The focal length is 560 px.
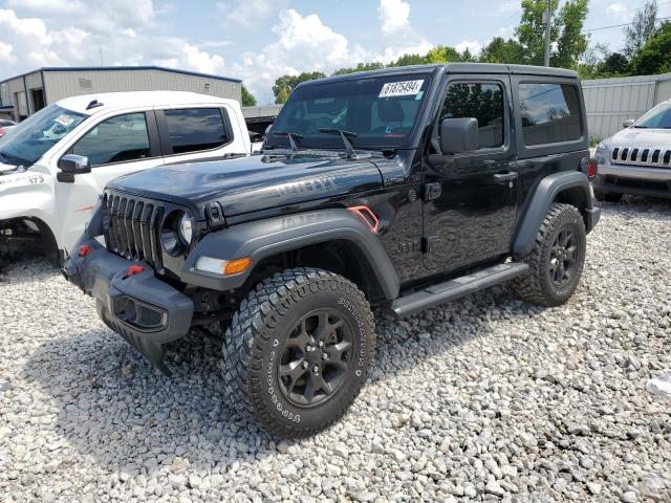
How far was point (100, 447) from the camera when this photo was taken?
2.90 metres

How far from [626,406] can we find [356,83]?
8.64 feet

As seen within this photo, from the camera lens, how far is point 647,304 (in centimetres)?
461

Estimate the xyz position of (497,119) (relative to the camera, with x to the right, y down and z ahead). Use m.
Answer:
(1.15, -0.93, 3.97)

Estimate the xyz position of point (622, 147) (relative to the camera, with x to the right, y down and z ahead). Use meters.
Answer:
(4.33, -1.57, 8.45)

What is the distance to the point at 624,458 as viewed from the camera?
276 centimetres

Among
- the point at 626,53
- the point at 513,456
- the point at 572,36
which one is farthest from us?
the point at 626,53

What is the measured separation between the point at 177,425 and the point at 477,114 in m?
2.75

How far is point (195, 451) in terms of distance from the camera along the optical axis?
9.41ft

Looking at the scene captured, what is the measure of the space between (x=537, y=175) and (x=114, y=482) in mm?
3480

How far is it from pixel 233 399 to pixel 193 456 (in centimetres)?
40

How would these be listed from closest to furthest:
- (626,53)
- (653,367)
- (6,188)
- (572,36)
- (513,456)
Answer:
(513,456)
(653,367)
(6,188)
(572,36)
(626,53)

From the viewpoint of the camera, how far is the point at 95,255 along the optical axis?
3.35 metres

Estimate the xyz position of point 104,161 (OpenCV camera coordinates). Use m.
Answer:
(-2.38, -0.92, 5.77)

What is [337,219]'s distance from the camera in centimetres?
291

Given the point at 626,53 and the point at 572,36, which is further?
the point at 626,53

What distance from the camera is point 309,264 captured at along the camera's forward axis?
10.8ft

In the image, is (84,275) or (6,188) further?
(6,188)

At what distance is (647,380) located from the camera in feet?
11.4

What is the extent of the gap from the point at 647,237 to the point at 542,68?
3611 mm

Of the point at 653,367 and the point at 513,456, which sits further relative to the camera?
the point at 653,367

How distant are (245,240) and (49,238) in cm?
381

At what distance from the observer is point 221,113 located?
6.58 m
